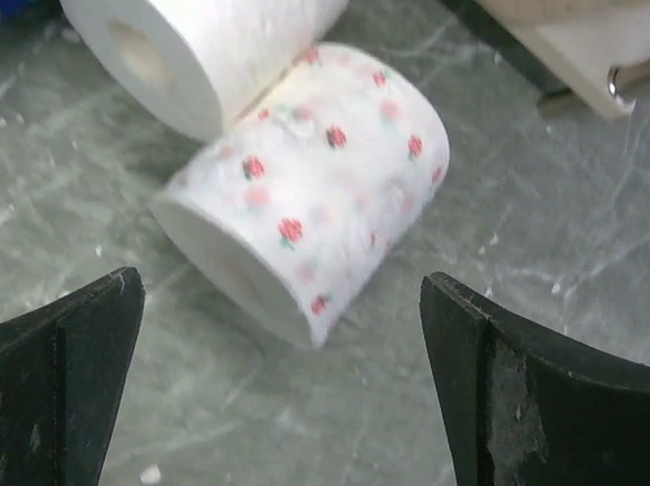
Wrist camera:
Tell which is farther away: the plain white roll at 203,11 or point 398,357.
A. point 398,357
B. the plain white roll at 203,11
A.
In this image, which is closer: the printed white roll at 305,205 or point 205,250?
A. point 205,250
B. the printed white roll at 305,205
B.
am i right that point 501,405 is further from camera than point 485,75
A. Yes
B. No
B.
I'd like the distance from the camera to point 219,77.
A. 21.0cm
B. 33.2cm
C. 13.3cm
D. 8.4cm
A.
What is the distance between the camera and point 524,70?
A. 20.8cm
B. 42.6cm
B.
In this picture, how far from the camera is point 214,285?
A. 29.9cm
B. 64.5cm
A.
